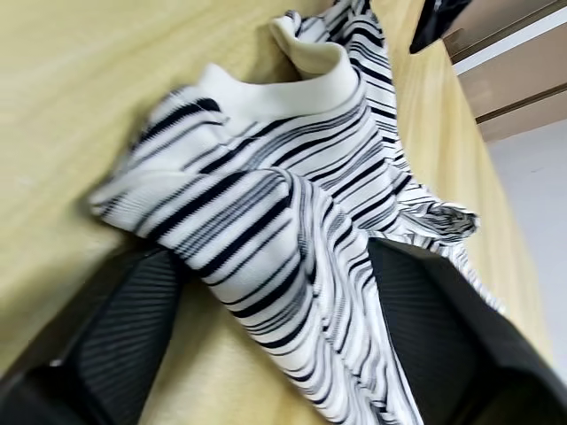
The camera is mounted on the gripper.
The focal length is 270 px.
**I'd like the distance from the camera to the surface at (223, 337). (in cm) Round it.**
About 10 cm from the camera.

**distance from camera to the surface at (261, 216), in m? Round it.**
Its depth is about 0.09 m.

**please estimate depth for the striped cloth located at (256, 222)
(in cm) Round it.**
The camera is 9 cm from the striped cloth located at (256, 222).

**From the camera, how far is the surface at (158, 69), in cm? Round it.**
Maybe 10 cm.

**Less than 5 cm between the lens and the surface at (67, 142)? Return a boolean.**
False

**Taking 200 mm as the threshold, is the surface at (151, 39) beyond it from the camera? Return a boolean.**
False

